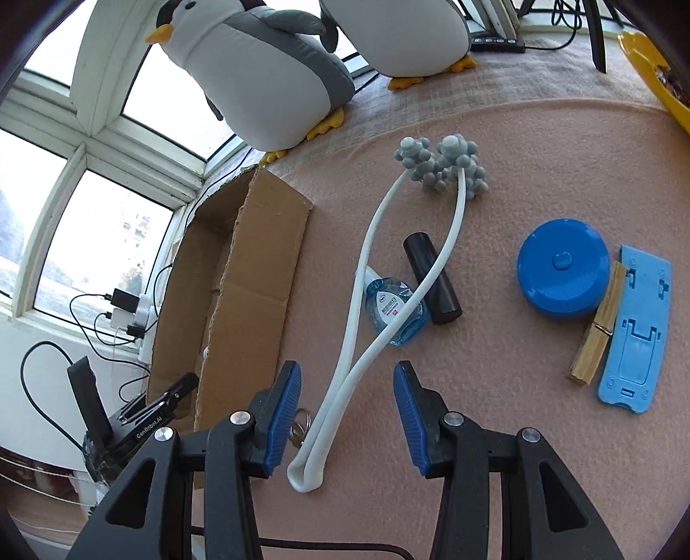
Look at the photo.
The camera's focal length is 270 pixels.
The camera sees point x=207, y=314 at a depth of 30.0 cm.
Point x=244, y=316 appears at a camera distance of 17.2 cm.
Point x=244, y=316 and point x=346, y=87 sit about 27.1 cm from each other.
